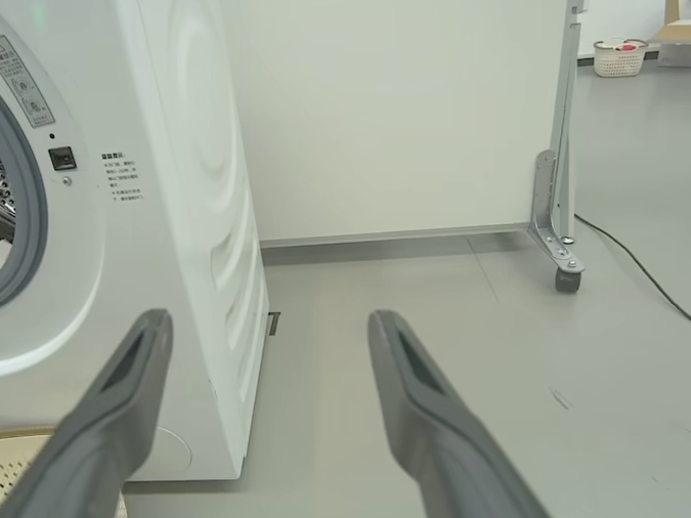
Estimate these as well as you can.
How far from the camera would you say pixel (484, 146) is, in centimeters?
Estimated at 108.6 cm.

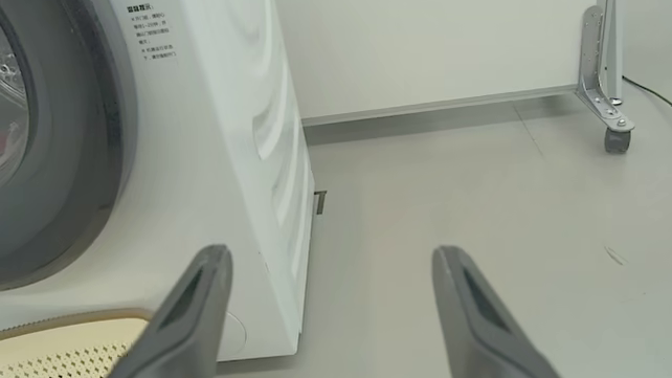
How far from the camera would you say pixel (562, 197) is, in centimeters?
Estimated at 90.7 cm.

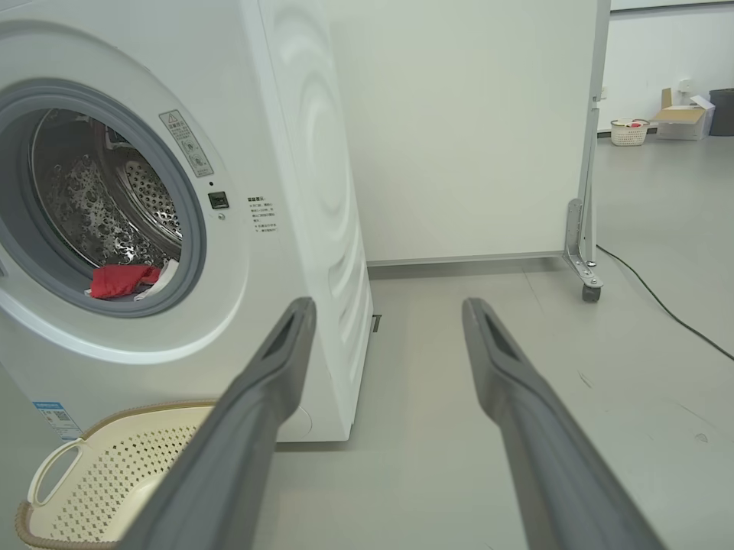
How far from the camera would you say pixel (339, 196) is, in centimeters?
Estimated at 73.6 cm.

